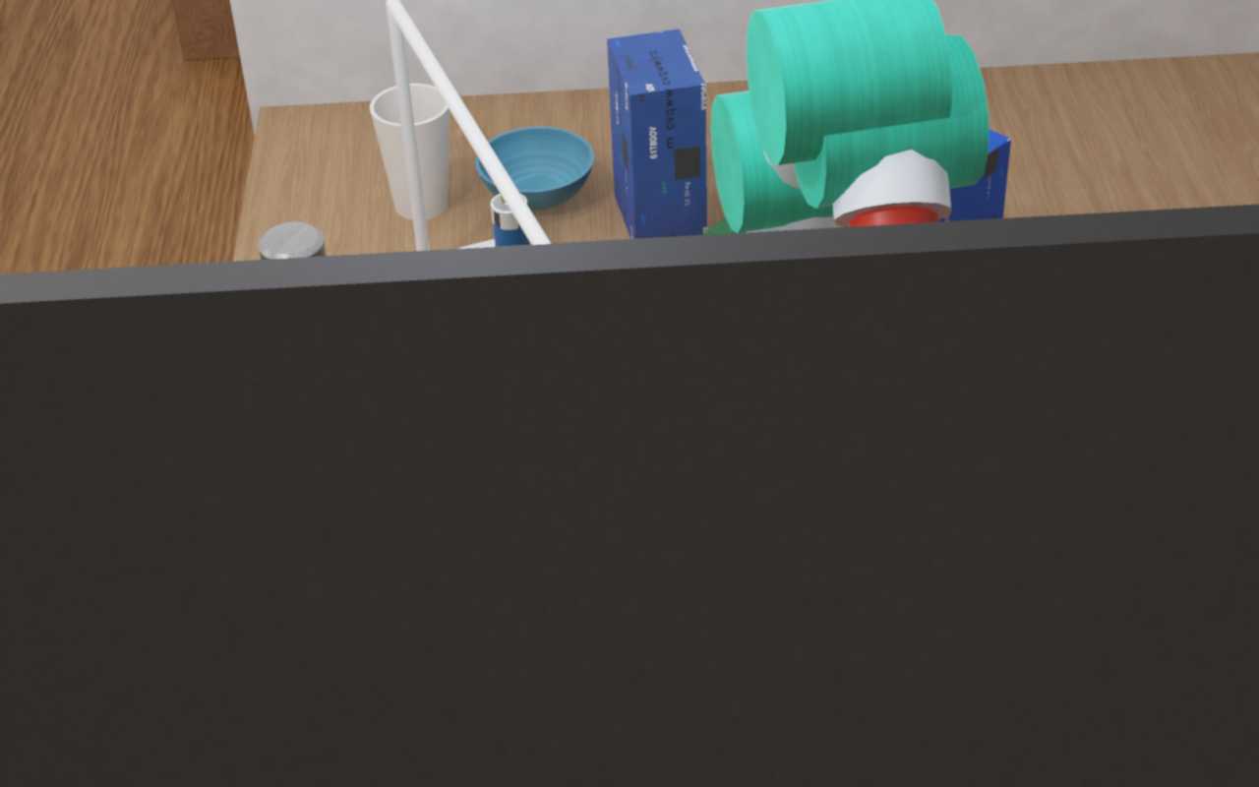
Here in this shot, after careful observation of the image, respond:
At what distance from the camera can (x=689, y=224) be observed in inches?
71.62

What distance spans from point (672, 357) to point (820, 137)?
0.582 m

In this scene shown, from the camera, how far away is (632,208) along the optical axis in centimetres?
180.3

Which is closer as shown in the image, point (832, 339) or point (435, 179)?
point (832, 339)

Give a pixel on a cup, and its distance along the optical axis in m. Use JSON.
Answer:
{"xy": [428, 147], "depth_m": 1.826}

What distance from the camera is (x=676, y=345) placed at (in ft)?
2.716

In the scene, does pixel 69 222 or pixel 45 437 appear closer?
pixel 45 437

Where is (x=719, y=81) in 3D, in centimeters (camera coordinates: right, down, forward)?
(9.2, -31.9, 205.3)

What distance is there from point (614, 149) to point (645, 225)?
92 millimetres

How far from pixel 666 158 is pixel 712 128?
158mm

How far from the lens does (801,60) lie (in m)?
1.356

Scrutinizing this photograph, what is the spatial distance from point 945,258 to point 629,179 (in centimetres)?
100.5

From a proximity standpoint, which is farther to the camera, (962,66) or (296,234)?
(296,234)

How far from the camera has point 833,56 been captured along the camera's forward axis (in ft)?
4.459

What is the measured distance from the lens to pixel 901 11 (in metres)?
1.376

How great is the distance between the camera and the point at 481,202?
1.901 meters

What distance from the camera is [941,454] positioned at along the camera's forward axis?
0.873 metres

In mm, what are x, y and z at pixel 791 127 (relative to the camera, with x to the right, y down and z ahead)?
(110, -181, 1366)
